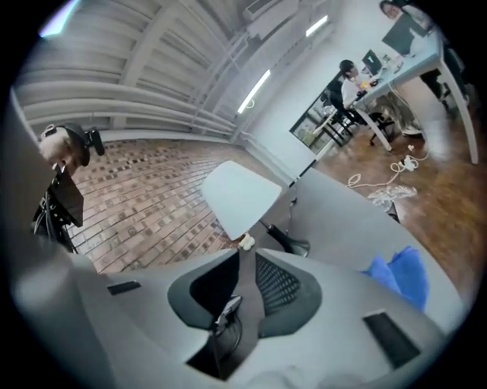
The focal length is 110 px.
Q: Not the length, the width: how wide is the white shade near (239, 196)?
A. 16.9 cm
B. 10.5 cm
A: A
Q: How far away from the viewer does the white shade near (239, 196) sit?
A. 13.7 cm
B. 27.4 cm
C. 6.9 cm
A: B
